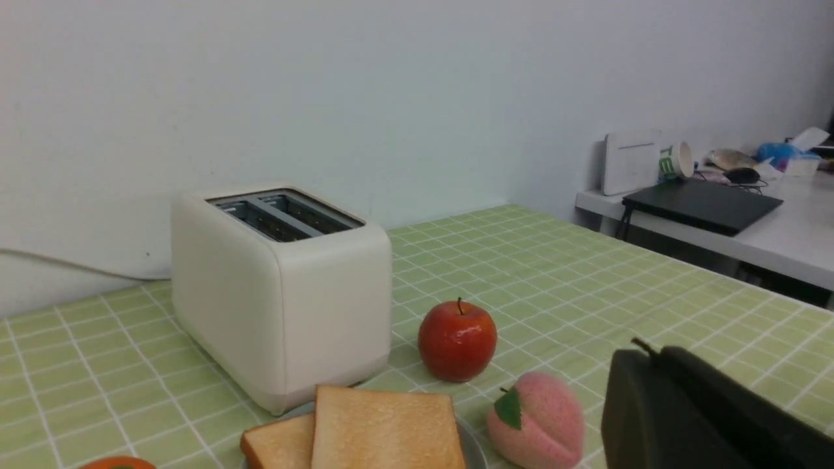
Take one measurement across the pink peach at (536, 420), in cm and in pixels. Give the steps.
Actual size ≈ 8.0 cm
Endpoints: (487, 420), (584, 420)
Size in the image = 584 - 487 = 97 px
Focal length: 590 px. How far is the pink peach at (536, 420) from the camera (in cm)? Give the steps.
Depth = focal length * actual size / size in the image = 590 * 8.0 / 97 = 48.7 cm
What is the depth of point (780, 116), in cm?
203.2
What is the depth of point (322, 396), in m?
0.470
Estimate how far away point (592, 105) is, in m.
1.288
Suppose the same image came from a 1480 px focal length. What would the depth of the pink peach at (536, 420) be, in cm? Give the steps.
Depth = focal length * actual size / size in the image = 1480 * 8.0 / 97 = 122.1 cm
